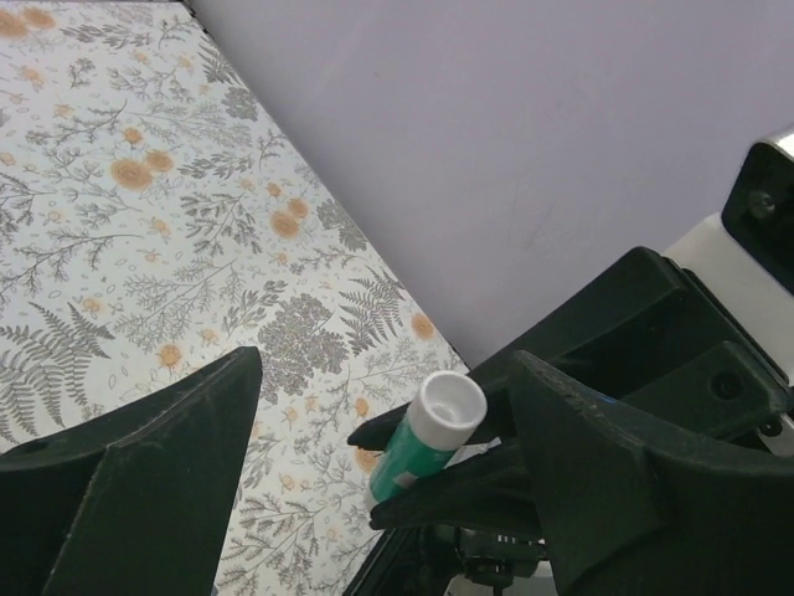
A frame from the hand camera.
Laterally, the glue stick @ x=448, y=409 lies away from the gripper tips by 1.9 centimeters right.
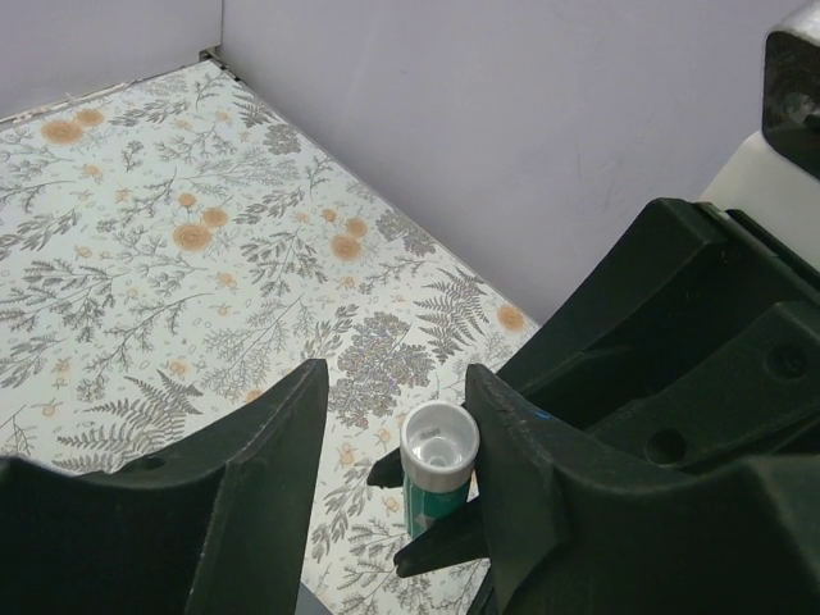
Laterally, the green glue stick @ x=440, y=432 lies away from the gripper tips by 1.1 centimeters right.
